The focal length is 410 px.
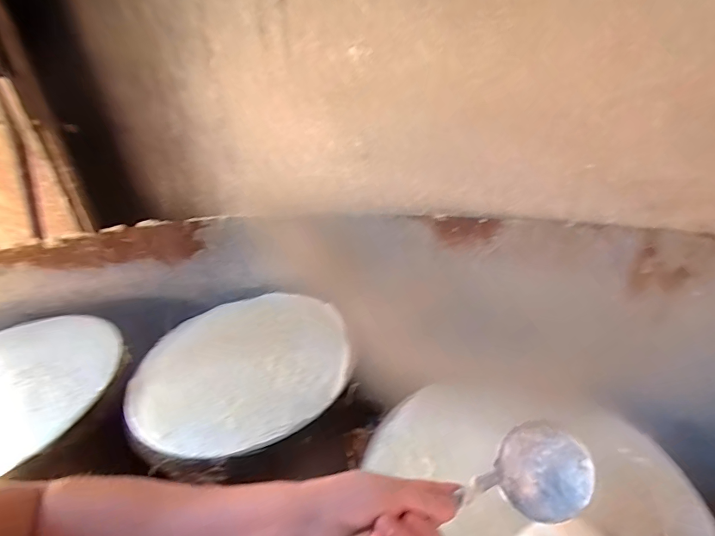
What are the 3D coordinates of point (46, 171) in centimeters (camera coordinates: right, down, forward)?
(-79.7, -24.8, 105.1)

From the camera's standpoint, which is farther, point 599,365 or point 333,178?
point 333,178

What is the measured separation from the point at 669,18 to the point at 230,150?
2.906 feet

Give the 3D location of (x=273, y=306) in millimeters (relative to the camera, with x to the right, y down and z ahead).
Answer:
(-164, 75, 804)

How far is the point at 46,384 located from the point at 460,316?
76.4cm

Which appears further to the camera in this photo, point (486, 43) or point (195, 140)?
point (195, 140)

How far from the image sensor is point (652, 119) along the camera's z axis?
2.094 feet

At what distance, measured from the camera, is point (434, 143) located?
805 millimetres

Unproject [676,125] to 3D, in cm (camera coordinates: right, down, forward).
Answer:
(49.0, -21.8, 63.0)

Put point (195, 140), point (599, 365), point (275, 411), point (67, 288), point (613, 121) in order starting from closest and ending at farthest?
point (275, 411)
point (613, 121)
point (599, 365)
point (67, 288)
point (195, 140)

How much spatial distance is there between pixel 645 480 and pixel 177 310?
0.92 metres

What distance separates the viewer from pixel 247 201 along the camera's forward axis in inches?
44.06

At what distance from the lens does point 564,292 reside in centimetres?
77.8

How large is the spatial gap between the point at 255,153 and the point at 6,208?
2.843ft

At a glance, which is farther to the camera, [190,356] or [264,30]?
[264,30]

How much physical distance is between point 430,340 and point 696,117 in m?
0.60

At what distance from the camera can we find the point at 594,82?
0.64 metres

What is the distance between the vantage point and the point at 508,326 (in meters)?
0.84

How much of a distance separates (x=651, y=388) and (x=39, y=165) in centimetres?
147.1

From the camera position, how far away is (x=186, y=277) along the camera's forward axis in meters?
0.94

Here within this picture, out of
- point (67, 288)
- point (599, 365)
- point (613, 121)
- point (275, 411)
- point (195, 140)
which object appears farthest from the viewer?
point (195, 140)

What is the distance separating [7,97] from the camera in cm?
93.8

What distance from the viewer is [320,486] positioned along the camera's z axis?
0.27 meters
